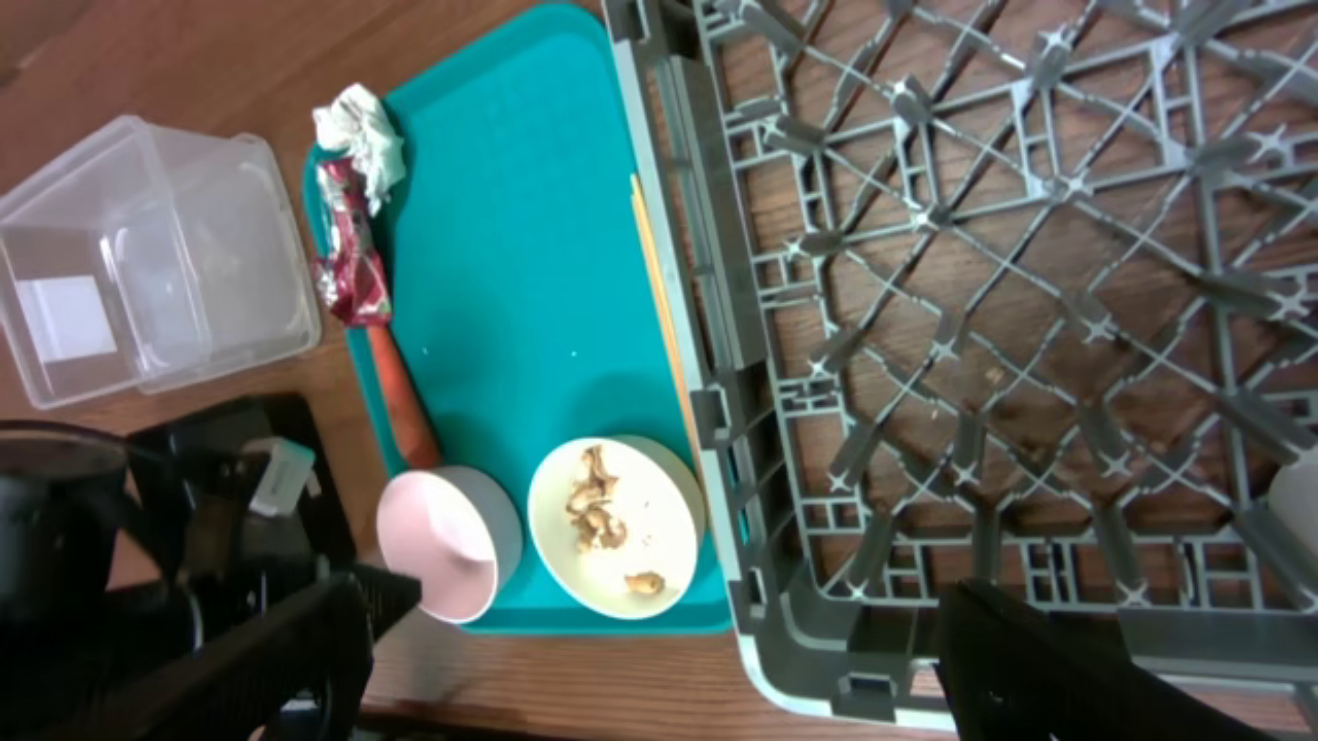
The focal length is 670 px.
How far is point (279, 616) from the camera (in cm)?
7.6
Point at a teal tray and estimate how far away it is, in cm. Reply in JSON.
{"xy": [528, 338], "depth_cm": 48.0}
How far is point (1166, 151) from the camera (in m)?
0.284
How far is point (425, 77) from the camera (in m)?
0.457
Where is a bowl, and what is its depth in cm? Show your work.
Position in the image: (441, 556)
Edge pixels: (402, 474), (496, 591)
Size in pixels = sqrt((496 - 402)^2 + (591 - 474)^2) = 150 px
True size ≈ 11.5 cm
Depth = focal length * true size / size in pixels = 670 * 11.5 / 150 = 51.4 cm
